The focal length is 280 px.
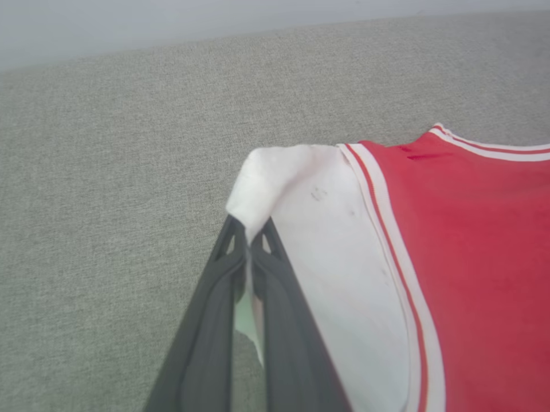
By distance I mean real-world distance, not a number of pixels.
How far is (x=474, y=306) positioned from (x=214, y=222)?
0.157 m

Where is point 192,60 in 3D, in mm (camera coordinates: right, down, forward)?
(-78, -137, 254)

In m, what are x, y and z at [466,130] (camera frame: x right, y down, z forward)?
(0.149, -0.060, 0.223)

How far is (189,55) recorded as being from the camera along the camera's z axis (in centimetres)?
25.8

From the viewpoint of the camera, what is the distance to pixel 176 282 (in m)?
0.159

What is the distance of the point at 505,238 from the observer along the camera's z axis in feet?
0.591

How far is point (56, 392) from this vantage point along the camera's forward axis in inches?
5.27

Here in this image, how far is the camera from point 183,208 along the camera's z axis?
17.9 cm

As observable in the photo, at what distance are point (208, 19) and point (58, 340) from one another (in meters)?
0.427

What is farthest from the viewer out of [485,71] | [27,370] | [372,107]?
[485,71]

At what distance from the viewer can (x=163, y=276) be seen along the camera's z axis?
160 mm

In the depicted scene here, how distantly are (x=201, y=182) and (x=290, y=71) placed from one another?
137mm

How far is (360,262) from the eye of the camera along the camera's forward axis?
16.0cm

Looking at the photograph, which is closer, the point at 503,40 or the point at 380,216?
the point at 380,216

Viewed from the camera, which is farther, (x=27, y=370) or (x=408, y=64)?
(x=408, y=64)

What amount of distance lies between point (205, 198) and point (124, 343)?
3.69 inches

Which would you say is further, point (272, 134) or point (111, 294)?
point (272, 134)

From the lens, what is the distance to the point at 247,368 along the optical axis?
5.69 inches

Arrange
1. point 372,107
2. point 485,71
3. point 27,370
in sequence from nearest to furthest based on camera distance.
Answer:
point 27,370 < point 372,107 < point 485,71

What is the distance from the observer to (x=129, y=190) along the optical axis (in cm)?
18.4

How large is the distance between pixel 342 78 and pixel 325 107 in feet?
0.142

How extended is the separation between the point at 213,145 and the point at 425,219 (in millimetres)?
151

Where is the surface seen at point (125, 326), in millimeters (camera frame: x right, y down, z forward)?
(-81, 66, 148)
